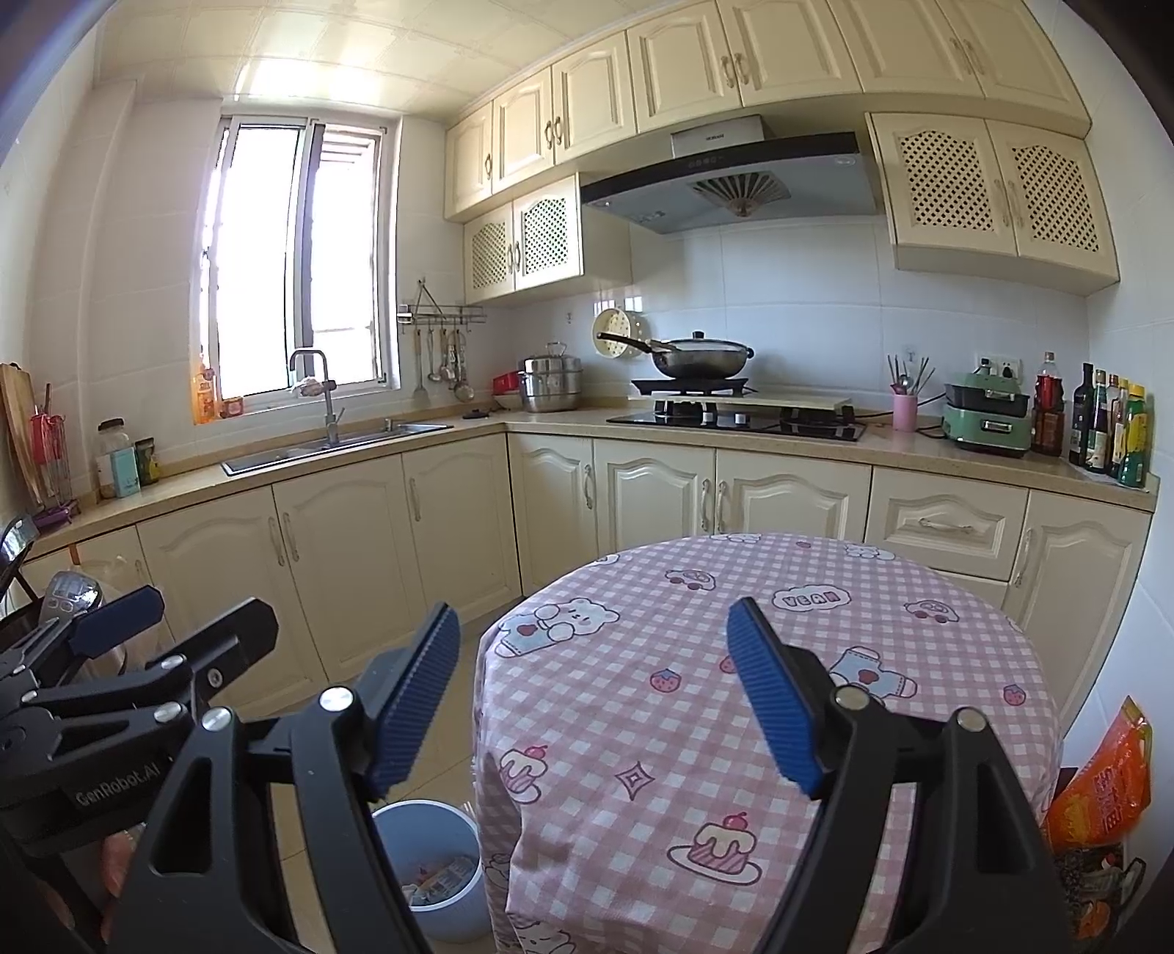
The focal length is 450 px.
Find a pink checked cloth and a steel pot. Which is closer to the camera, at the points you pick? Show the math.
Pink checked cloth: at (637, 816), depth ≈ 21.7 cm
Steel pot: at (548, 379), depth ≈ 183.3 cm
Comparison: 21.7 < 183.3
Closer: pink checked cloth
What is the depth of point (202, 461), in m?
1.186
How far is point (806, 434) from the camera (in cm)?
105.1
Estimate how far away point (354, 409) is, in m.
1.671
